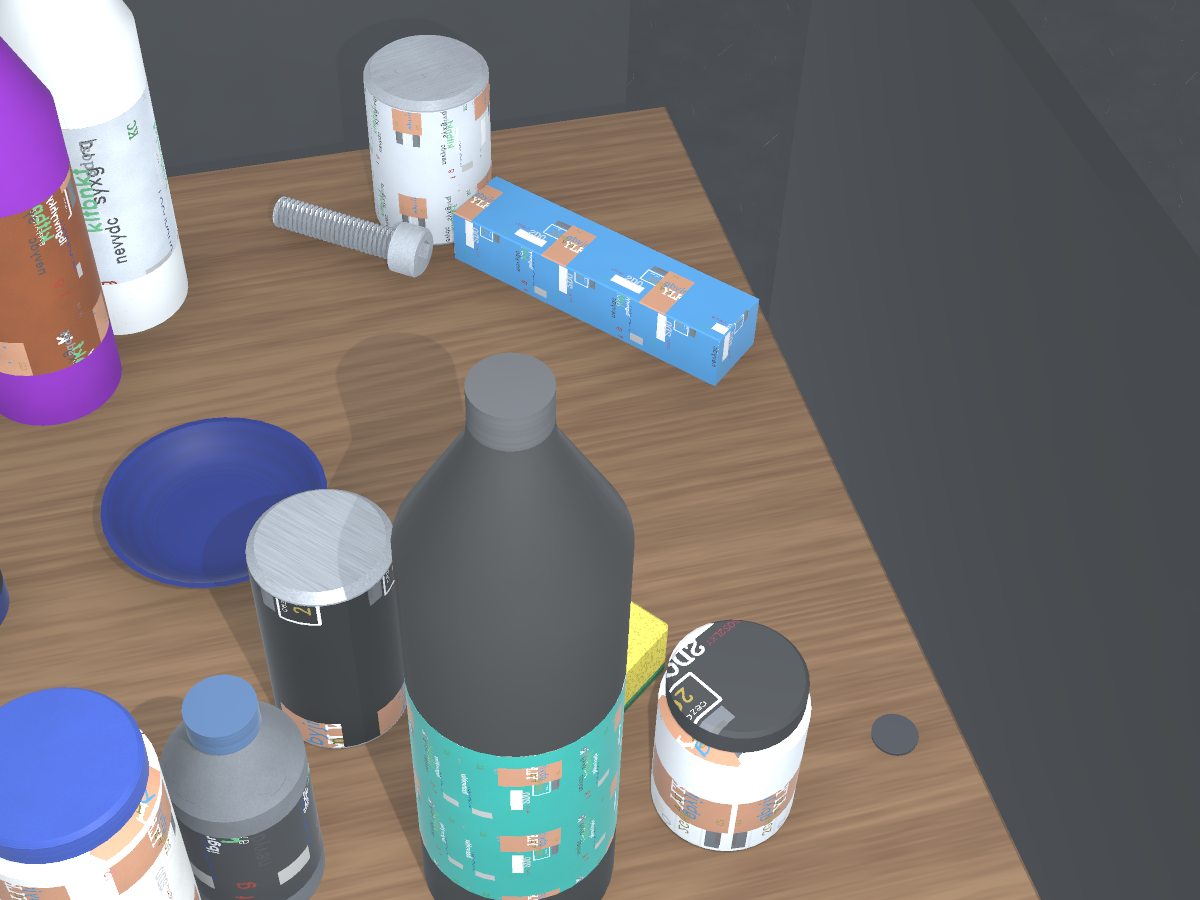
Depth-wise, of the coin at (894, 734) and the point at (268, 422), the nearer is the coin at (894, 734).
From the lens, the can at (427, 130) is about 1.003m away.
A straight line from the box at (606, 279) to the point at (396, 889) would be 0.384m long.
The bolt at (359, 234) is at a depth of 1.047m.
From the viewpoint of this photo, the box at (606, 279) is 1.002m away.
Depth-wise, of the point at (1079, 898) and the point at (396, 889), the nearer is the point at (396, 889).
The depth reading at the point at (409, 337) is 1.019m.
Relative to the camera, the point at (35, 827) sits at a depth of 0.627m.
